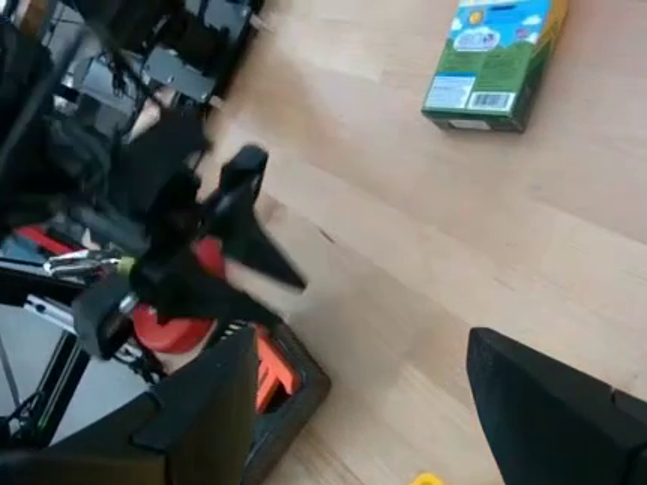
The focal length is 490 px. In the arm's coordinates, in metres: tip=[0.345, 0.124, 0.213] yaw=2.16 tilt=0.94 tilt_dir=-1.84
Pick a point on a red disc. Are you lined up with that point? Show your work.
Red disc: at (170, 338)
Going straight down, the gripper lands at: (614, 392)
Error right in the image ≈ -0.403 m
Error up in the image ≈ 0.068 m
Image right, in the arm's axes = (cos(yaw), sin(yaw)) = (cos(2.16), sin(2.16)) = (-0.556, 0.831)
Image up, in the arm's axes = (-sin(yaw), cos(yaw)) = (-0.831, -0.556)
Move = error right · image right + error up · image up = -0.403 · (-0.556, 0.831) + 0.068 · (-0.831, -0.556) = (0.168, -0.373) m
New position = tip + move = (0.345, 0.124) + (0.168, -0.373) = (0.513, -0.249) m
Length of the move = √(0.168² + (-0.373)²) = 0.409 m
Lined up (within 0.02 m)? 0.409 ≥ 0.02, so no
